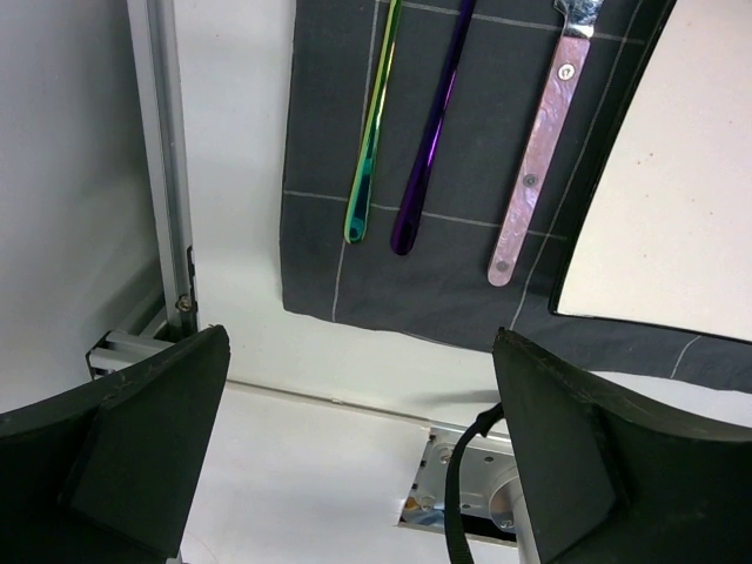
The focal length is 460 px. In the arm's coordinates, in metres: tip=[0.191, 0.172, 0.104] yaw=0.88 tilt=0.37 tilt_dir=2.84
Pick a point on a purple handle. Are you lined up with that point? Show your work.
Purple handle: pixel (408, 216)
Spot straight below the gripper: (393, 222)
Offset right in the picture ≈ 0.007 m
Offset up in the picture ≈ 0.004 m
Picture right, in the arm's axes = (cos(yaw), sin(yaw)) = (cos(0.88), sin(0.88)) = (0.637, 0.771)
Picture up, in the arm's axes = (-sin(yaw), cos(yaw)) = (-0.771, 0.637)
Move = offset right * picture right + offset up * picture up = 0.007 * (0.637, 0.771) + 0.004 * (-0.771, 0.637) = (0.001, 0.008) m
Target = tip + move = (0.191, 0.172) + (0.001, 0.008) = (0.192, 0.180) m
Distance to move = sqrt(0.001^2 + 0.008^2) = 0.008 m
Lined up (within 0.02 m)? 0.008 < 0.02, so yes
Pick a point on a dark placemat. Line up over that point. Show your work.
Dark placemat: pixel (431, 294)
Spot straight below the gripper: (393, 222)
Offset right in the picture ≈ 0.021 m
Offset up in the picture ≈ -0.041 m
Picture right, in the arm's axes = (cos(yaw), sin(yaw)) = (cos(0.88), sin(0.88)) = (0.637, 0.771)
Picture up, in the arm's axes = (-sin(yaw), cos(yaw)) = (-0.771, 0.637)
Move = offset right * picture right + offset up * picture up = 0.021 * (0.637, 0.771) + (-0.041) * (-0.771, 0.637) = (0.045, -0.010) m
Target = tip + move = (0.191, 0.172) + (0.045, -0.010) = (0.236, 0.162) m
Distance to move = sqrt(0.045^2 + (-0.010)^2) = 0.046 m
Already lined up (within 0.02 m)? 0.046 >= 0.02, so no
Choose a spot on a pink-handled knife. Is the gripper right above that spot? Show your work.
Pink-handled knife: pixel (534, 169)
Spot straight below the gripper: (393, 222)
Offset right in the picture ≈ 0.063 m
Offset up in the picture ≈ 0.030 m
Picture right, in the arm's axes = (cos(yaw), sin(yaw)) = (cos(0.88), sin(0.88)) = (0.637, 0.771)
Picture up, in the arm's axes = (-sin(yaw), cos(yaw)) = (-0.771, 0.637)
Move = offset right * picture right + offset up * picture up = 0.063 * (0.637, 0.771) + 0.030 * (-0.771, 0.637) = (0.017, 0.068) m
Target = tip + move = (0.191, 0.172) + (0.017, 0.068) = (0.208, 0.240) m
Distance to move = sqrt(0.017^2 + 0.068^2) = 0.070 m
Lined up (within 0.02 m)? 0.070 >= 0.02, so no
